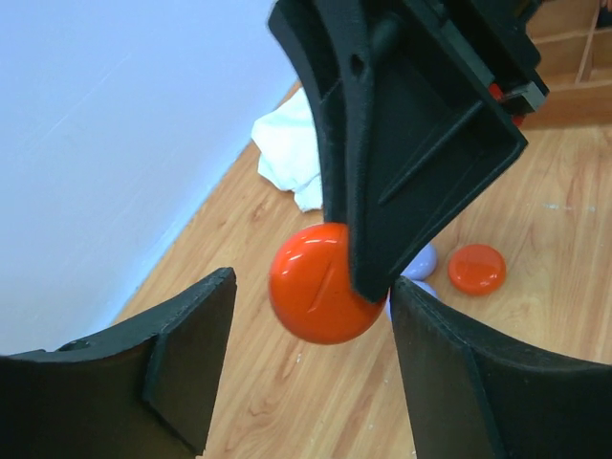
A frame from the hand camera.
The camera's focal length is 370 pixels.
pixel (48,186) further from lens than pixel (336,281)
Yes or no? yes
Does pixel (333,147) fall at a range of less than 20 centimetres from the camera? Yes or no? yes
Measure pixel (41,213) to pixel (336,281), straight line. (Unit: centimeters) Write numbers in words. fifty-five centimetres
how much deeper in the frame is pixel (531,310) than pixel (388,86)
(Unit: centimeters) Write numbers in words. eighteen centimetres
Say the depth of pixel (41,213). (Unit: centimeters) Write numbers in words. fifty-two centimetres
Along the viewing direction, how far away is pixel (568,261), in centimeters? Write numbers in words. thirty-one centimetres
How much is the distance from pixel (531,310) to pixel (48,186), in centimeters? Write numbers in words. sixty-one centimetres
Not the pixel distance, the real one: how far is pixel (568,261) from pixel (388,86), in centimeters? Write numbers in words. twenty-eight centimetres
